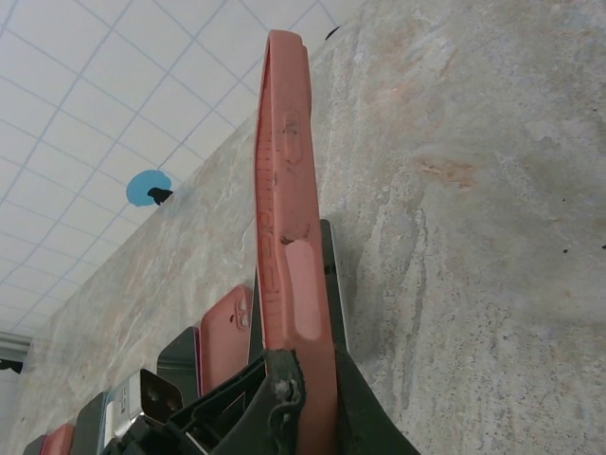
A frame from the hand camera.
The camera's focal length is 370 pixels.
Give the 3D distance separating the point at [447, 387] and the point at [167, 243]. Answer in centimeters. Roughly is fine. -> 45 centimeters
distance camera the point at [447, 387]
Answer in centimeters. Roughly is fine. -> 21 centimeters
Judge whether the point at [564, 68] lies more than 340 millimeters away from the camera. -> nope
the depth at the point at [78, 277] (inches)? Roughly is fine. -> 29 inches
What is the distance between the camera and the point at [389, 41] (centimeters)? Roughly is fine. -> 38 centimeters
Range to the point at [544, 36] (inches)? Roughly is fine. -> 10 inches
